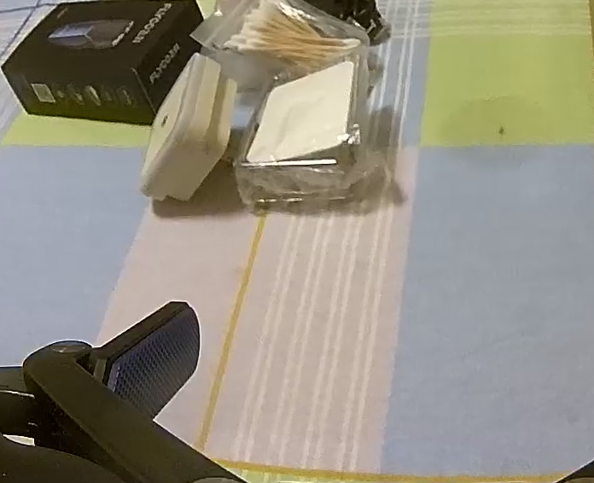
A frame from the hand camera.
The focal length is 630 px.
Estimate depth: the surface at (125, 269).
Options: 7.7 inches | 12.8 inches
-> 12.8 inches
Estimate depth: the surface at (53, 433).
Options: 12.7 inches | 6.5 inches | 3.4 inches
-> 3.4 inches
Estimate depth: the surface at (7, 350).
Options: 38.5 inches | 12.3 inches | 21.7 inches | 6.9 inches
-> 12.3 inches
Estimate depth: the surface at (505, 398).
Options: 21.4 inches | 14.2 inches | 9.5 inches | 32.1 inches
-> 9.5 inches
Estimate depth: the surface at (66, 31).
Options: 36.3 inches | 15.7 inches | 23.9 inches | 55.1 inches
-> 15.7 inches
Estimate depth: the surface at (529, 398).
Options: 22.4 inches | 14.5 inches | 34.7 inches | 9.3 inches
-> 9.3 inches
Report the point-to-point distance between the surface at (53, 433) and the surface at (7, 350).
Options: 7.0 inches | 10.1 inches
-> 10.1 inches
